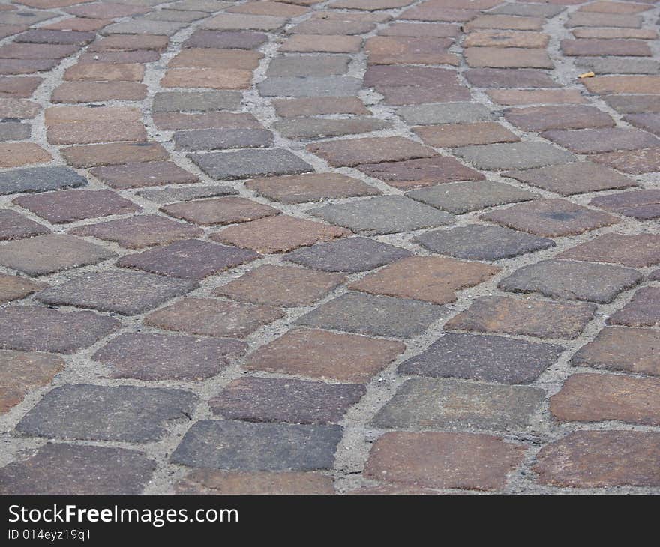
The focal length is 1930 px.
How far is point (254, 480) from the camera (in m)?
3.42
